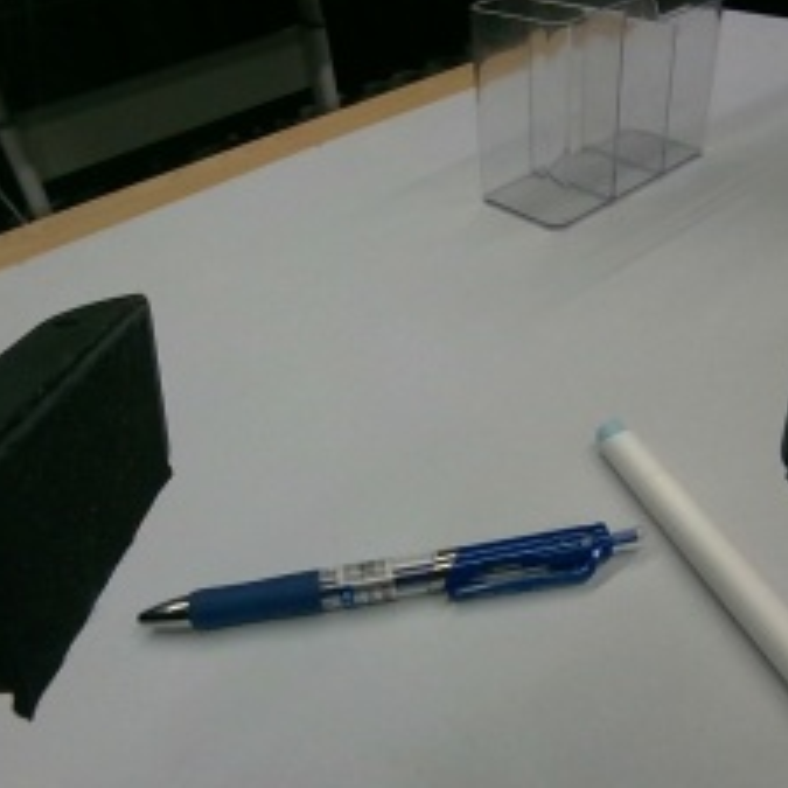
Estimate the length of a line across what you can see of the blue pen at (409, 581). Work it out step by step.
Physical span ≈ 14.0 cm
Edge pixels: (159, 623), (623, 547)
Span in pixels = √((623 − 159)² + (623 − 547)²) = 470 px
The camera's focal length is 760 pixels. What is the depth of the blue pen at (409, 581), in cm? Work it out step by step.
Depth = focal length × physical span / span in pixels = 760 × 14.0 / 470 = 22.6 cm
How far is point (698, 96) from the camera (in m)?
0.395
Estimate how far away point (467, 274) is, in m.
0.367
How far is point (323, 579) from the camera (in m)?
0.225
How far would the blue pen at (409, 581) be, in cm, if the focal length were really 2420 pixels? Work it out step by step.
Depth = focal length × physical span / span in pixels = 2420 × 14.0 / 470 = 72.1 cm
